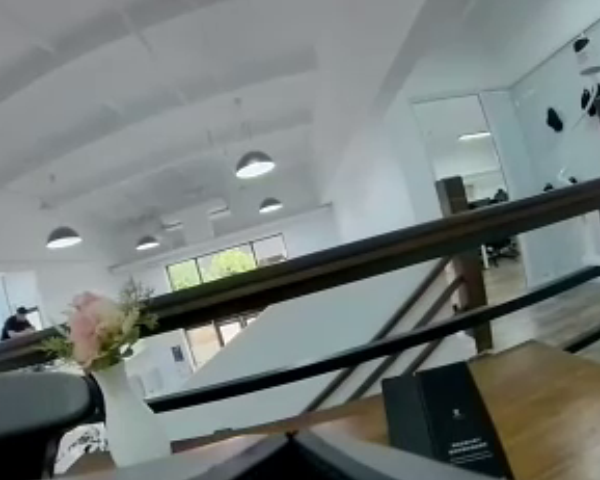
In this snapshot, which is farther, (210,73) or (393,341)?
(210,73)

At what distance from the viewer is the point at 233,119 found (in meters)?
5.143

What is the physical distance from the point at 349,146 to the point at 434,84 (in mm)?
1458

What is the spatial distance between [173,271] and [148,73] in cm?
417.7

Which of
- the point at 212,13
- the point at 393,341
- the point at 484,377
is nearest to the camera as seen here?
the point at 484,377

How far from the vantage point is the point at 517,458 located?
0.997 ft

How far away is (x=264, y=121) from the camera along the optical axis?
5488 mm

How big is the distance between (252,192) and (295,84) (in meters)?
2.592

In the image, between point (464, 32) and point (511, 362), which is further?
point (464, 32)

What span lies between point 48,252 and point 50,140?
271.0 centimetres

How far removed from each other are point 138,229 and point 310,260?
22.152 feet

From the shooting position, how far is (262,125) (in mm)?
5556

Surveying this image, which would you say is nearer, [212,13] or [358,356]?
[358,356]

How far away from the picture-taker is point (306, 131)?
6158 mm

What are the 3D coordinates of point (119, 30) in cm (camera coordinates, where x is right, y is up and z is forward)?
(-188.2, 228.3, 282.3)

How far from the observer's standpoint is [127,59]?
3.242 m

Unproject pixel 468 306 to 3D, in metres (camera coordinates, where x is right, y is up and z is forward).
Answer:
(1.250, -0.468, 2.139)

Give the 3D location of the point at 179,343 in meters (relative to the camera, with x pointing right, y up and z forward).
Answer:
(-2.744, -2.312, 6.606)

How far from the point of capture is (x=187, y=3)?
2.836 meters

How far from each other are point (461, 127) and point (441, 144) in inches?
13.96

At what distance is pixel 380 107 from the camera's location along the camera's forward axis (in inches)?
119.96

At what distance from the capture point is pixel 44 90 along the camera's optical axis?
3070 mm

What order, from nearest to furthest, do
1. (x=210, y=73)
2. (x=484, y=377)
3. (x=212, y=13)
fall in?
1. (x=484, y=377)
2. (x=212, y=13)
3. (x=210, y=73)
